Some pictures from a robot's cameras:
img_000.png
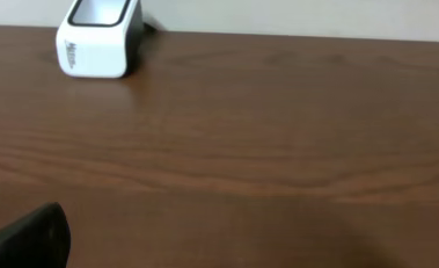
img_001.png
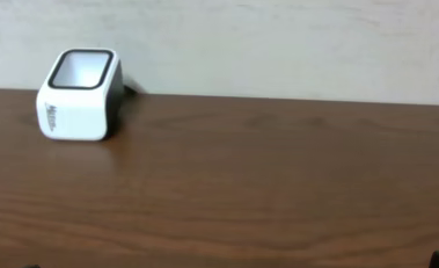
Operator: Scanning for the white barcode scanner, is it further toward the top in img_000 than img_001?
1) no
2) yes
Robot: 2
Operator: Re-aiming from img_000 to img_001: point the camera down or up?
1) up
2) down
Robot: 1
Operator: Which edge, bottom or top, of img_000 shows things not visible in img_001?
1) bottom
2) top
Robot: 1
